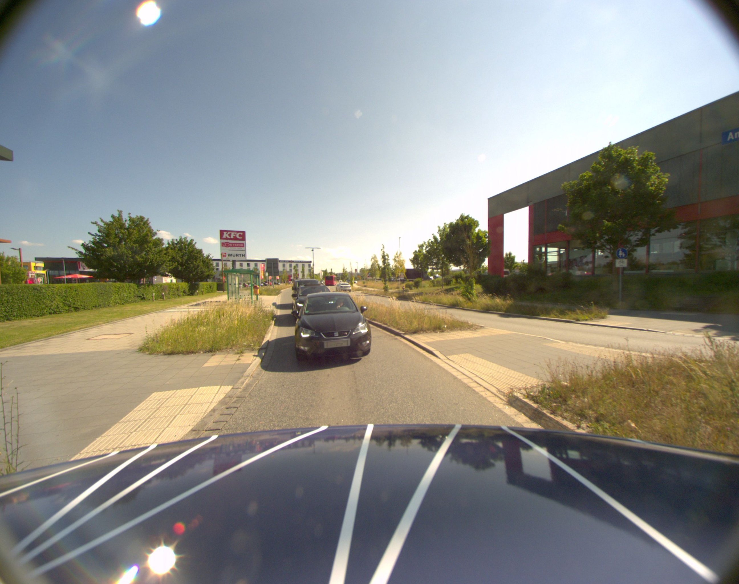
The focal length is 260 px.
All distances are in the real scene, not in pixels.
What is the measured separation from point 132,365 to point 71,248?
1989 cm

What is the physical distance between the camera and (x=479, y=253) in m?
27.1

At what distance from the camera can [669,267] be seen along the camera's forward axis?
19932 millimetres

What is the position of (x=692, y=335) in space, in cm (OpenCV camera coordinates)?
(981, 123, 792)

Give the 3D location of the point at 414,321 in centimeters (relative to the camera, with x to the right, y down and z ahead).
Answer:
(148, 92, 890)

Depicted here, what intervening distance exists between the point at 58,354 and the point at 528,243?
113ft

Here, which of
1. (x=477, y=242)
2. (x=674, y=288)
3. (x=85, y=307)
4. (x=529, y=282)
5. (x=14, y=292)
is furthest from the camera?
(x=477, y=242)

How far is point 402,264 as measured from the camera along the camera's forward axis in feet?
150

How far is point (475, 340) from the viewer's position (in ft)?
24.1

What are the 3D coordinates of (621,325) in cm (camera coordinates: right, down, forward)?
(948, 114, 982)

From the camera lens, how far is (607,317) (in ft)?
36.1

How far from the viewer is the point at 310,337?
522 centimetres

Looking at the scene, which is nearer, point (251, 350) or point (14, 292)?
point (251, 350)

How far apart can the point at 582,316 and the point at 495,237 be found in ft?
80.3

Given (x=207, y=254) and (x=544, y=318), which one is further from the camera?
(x=207, y=254)

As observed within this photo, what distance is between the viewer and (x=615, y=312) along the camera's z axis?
42.3 ft

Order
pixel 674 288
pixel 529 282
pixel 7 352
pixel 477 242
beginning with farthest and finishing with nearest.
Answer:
pixel 477 242
pixel 529 282
pixel 674 288
pixel 7 352

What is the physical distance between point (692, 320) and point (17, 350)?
21.7 metres

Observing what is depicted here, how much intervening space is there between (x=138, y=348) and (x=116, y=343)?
1.40 meters

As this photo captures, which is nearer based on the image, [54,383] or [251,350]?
[54,383]

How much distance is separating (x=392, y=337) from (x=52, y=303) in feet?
51.5

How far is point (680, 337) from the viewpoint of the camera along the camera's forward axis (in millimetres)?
7819

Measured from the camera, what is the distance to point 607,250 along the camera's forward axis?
630 inches
